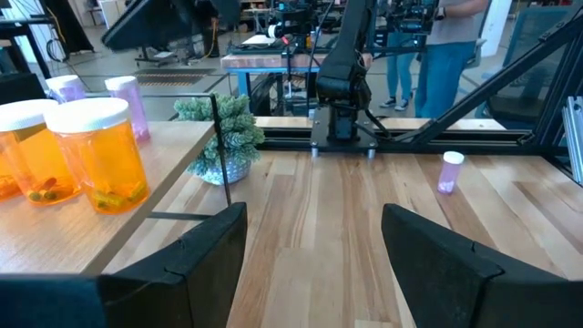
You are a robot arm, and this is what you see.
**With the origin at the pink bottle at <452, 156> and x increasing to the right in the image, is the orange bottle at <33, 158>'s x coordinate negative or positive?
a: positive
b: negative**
b: negative

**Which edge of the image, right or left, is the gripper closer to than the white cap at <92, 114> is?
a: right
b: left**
a: right

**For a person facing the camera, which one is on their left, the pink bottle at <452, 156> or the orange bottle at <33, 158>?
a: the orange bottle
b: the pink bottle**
b: the pink bottle

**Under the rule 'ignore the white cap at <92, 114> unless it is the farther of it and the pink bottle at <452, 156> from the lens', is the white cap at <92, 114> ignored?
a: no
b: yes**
b: yes

